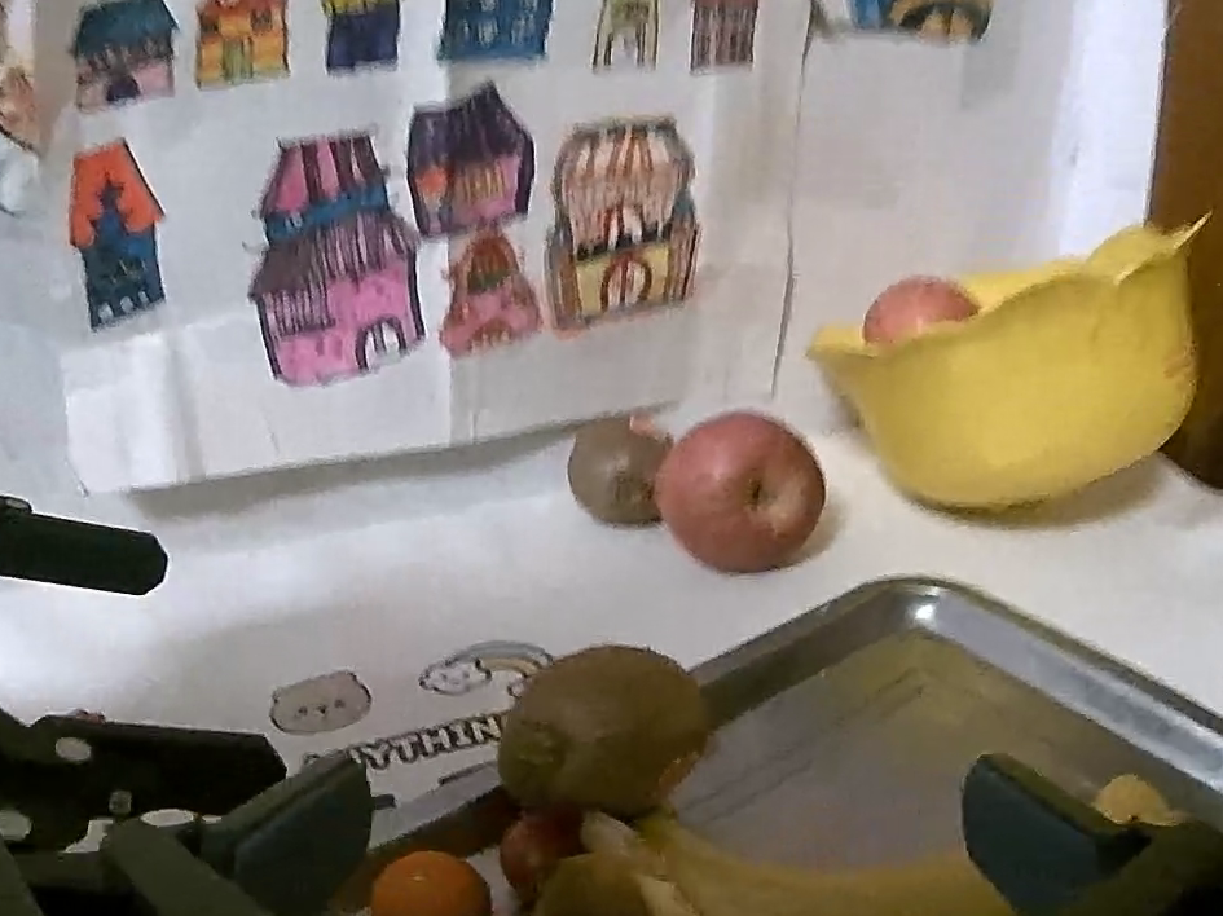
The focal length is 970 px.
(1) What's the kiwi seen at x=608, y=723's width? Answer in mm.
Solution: 59 millimeters
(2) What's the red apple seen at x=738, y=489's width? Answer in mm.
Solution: 70 millimeters
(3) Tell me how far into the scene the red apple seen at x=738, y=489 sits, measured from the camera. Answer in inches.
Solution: 16.0 inches
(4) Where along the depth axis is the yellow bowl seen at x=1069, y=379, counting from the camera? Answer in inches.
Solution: 15.1 inches
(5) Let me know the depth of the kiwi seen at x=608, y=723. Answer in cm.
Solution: 26.0 centimeters
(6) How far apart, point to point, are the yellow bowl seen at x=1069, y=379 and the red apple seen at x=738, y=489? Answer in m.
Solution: 0.150 meters
